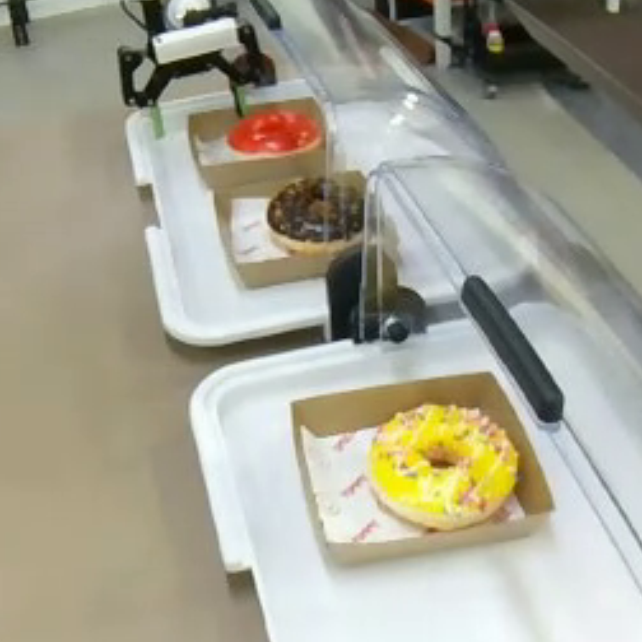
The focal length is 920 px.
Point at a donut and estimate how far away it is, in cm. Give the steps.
Location: (442, 470)
Endpoints: (370, 468), (518, 468)
Size in pixels = 518 − 370 = 148 px
Real size ≈ 9.3 cm
Depth = focal length × real size ÷ size in pixels = 920 × 9.3 ÷ 148 = 57.8 cm
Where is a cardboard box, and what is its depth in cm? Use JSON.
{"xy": [368, 406], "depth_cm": 62.2}
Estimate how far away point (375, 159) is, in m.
0.579
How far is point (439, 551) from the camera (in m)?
0.547
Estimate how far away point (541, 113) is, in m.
2.820
